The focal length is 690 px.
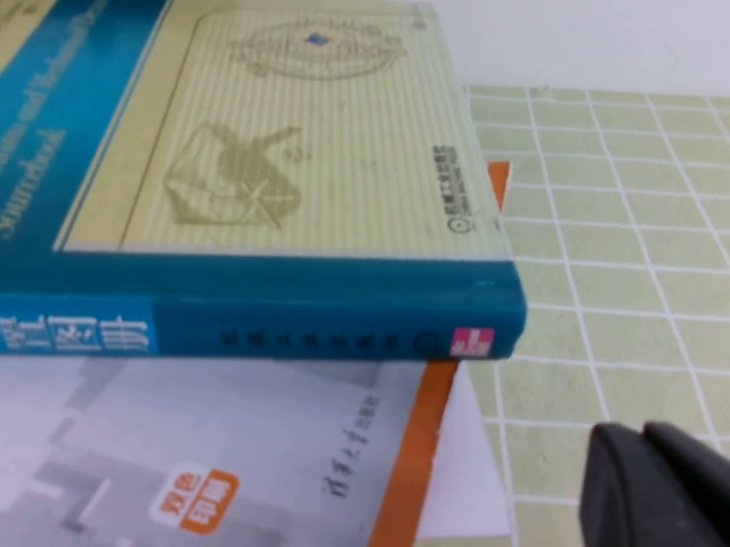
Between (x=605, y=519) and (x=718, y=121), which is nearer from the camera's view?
(x=605, y=519)

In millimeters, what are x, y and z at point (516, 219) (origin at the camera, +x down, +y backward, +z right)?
(-41, -456, 106)

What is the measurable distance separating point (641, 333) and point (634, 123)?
23.0 centimetres

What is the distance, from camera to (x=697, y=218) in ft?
1.549

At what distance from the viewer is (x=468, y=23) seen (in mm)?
547

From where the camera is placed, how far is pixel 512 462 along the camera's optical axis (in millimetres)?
328

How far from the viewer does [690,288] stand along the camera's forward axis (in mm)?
422

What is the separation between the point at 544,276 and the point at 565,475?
0.135 m

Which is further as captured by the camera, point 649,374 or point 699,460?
point 649,374

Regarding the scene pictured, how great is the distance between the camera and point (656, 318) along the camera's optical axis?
402mm

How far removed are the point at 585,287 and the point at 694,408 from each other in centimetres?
9.2

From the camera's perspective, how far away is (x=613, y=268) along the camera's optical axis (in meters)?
0.429

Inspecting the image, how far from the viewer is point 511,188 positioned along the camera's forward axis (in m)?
0.480

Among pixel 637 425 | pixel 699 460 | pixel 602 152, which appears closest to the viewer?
pixel 699 460

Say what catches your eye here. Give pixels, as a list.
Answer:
- orange band (416, 445)

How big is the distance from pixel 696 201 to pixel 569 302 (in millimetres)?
155

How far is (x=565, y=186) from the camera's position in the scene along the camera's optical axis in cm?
48.6

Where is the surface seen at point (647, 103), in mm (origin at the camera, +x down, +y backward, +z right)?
(-148, -575, 241)
